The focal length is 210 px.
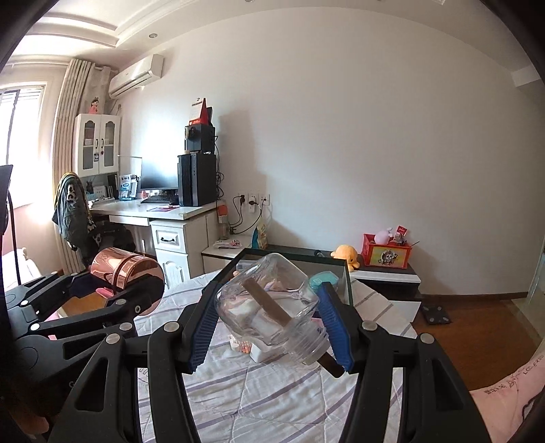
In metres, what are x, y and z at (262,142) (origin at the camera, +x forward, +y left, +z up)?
(1.462, 0.043, 0.673)

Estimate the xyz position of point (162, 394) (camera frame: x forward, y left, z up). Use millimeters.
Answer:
(39, 29, -43)

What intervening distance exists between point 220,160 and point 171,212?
2.020 ft

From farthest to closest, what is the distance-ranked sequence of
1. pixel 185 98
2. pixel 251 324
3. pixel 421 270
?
1. pixel 185 98
2. pixel 421 270
3. pixel 251 324

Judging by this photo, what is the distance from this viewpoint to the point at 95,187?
69.16 inches

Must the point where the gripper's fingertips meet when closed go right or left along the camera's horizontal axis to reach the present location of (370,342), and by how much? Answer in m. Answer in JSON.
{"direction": "right", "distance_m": 0.035}

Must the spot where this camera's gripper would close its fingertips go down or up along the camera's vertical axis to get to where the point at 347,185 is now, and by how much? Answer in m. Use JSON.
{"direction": "up", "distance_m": 0.373}

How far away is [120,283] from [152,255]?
2.365m

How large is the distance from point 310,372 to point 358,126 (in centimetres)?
150.6

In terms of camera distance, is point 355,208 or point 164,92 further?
point 164,92

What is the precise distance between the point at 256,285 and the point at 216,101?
5.946 feet

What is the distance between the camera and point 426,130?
3.623ft

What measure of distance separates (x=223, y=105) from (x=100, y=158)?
1.515 meters

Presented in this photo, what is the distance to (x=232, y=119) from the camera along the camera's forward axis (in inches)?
57.85

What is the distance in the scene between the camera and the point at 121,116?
175.6cm

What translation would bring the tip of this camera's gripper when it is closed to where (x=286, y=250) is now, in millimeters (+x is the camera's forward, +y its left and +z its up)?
(1387, -132, -89)

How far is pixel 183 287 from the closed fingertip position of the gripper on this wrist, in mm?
407

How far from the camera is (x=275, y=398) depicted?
0.214 metres

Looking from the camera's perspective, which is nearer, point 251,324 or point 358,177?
point 251,324

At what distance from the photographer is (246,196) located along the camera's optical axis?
5.263 ft

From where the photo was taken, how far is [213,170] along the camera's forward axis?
4.903 ft

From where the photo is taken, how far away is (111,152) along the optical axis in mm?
1778

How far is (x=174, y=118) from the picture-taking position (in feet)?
5.215

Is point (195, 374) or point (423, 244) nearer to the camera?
point (195, 374)

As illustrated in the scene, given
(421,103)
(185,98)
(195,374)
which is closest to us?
(195,374)

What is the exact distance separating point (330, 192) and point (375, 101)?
803mm

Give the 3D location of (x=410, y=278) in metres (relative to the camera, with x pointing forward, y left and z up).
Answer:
(1.103, -0.910, -0.286)
